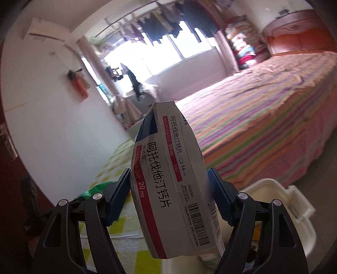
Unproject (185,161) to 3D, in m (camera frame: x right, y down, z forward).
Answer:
(0.012, 0.017, 0.094)

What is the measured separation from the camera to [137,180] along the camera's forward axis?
93 millimetres

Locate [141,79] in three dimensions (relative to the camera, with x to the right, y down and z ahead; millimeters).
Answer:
(-616, -1292, 2581)

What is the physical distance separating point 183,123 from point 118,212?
8.3cm

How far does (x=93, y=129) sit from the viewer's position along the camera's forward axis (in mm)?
1227

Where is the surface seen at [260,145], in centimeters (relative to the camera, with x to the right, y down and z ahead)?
(28.1, 2.2, 32.7)

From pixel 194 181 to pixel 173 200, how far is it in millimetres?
20

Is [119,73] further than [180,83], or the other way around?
[180,83]

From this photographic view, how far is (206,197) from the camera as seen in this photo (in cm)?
8.5

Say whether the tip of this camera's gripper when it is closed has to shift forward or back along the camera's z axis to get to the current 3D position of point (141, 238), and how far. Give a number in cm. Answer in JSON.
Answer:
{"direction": "forward", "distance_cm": 8.1}

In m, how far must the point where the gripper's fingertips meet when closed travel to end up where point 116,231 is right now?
0.275

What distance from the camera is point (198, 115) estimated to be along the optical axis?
676mm

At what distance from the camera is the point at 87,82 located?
1215mm

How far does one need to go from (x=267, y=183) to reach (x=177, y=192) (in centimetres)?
18.6

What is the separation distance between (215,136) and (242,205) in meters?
0.362

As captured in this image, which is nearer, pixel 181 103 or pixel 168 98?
pixel 181 103

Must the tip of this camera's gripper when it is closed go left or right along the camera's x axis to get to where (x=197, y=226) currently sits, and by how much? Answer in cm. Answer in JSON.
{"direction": "right", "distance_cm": 1.8}

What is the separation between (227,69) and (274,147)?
2775 mm

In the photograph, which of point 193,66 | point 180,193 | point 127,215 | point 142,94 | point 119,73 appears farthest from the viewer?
point 193,66

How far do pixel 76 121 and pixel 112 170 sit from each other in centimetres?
73.7

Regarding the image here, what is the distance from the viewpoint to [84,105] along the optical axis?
3.980ft

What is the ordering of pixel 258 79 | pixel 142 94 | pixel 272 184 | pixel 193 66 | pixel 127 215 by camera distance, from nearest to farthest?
pixel 272 184, pixel 127 215, pixel 258 79, pixel 142 94, pixel 193 66

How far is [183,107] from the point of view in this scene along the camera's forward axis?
3.564 ft

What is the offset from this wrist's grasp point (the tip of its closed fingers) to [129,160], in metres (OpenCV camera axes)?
(-0.225, 0.086, 0.563)

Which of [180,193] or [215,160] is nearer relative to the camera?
[180,193]

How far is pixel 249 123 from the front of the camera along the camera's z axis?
13.84 inches

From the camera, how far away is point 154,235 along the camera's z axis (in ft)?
0.234
